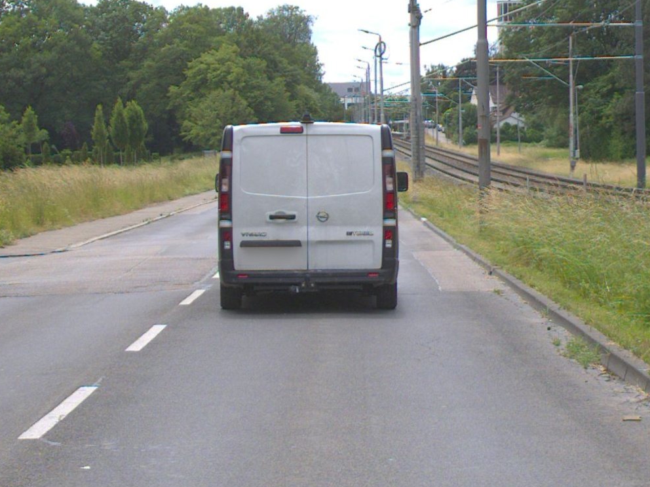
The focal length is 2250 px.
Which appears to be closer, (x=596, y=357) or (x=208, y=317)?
(x=596, y=357)

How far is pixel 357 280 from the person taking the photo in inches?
862

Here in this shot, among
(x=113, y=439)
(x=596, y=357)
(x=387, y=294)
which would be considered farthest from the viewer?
(x=387, y=294)

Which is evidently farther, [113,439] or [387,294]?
[387,294]

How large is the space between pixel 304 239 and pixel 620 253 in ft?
11.8

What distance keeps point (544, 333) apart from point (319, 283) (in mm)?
2731

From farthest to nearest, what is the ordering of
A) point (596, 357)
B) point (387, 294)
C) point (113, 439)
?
point (387, 294) > point (596, 357) > point (113, 439)

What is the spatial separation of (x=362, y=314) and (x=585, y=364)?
19.1 ft

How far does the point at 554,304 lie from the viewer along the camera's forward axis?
23697mm

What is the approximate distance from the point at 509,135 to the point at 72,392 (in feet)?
85.3

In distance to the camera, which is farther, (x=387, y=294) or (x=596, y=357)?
(x=387, y=294)

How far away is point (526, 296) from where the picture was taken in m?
25.8

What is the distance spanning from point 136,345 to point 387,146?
4.02 metres

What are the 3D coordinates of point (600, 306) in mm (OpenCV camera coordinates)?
(2705, 609, 22015)

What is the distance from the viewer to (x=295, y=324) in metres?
21.5

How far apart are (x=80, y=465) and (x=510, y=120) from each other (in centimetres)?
2971

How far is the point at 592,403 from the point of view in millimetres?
14428

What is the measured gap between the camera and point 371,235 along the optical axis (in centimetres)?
2197

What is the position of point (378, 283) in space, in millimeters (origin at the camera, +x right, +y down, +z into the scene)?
(523, 388, 21889)

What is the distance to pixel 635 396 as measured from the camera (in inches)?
587

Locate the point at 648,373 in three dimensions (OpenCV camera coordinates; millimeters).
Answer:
(2280, 913, 15816)

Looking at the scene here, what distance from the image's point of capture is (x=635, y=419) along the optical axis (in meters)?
13.6

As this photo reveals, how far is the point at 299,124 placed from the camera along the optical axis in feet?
72.8
